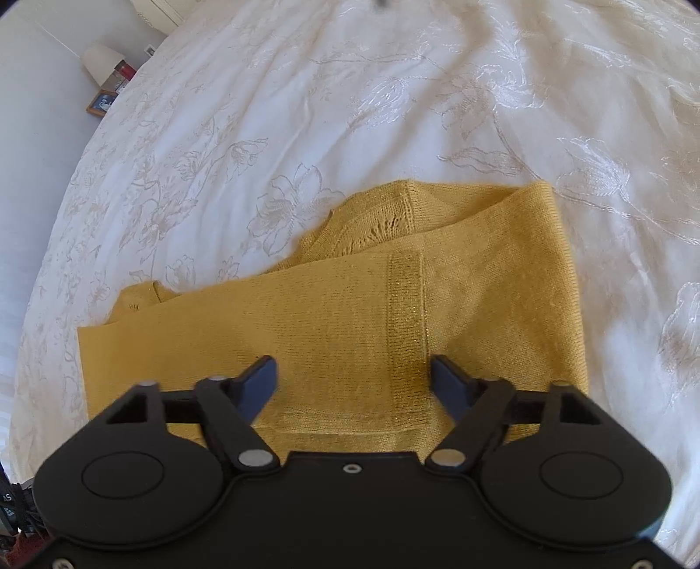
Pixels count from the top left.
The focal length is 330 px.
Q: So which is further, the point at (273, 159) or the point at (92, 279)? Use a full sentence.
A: Of the point at (273, 159) and the point at (92, 279), the more remote from the camera is the point at (92, 279).
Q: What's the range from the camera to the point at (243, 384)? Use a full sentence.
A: The distance between the lens and the point at (243, 384) is 10.5 centimetres.
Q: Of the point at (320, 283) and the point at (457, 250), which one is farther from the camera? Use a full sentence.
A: In this photo, of the point at (457, 250) and the point at (320, 283), the more distant one is the point at (320, 283).
